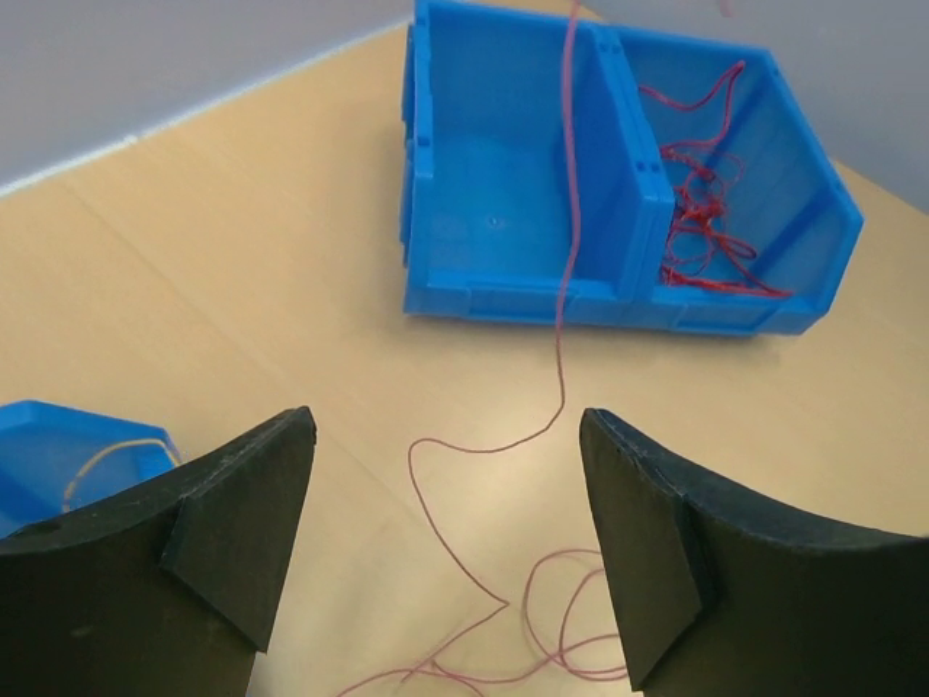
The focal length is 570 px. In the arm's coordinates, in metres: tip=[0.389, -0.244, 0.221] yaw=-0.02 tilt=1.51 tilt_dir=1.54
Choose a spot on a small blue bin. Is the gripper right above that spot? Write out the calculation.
Small blue bin: at (485, 218)
Going straight down, the gripper lands at: (407, 596)
Gap right in the picture ≈ 0.047 m
Gap up in the picture ≈ 0.292 m
Picture right, in the arm's axes = (cos(yaw), sin(yaw)) = (cos(-0.02), sin(-0.02)) = (1.000, -0.020)
Picture up, in the arm's axes = (-sin(yaw), cos(yaw)) = (0.020, 1.000)
Move = gap right * picture right + gap up * picture up = 0.047 * (1.000, -0.020) + 0.292 * (0.020, 1.000) = (0.053, 0.291) m
New position = tip + move = (0.389, -0.244) + (0.053, 0.291) = (0.442, 0.047) m
Distance to move = sqrt(0.053^2 + 0.291^2) = 0.296 m
Lined up (within 0.02 m)? 0.296 >= 0.02, so no
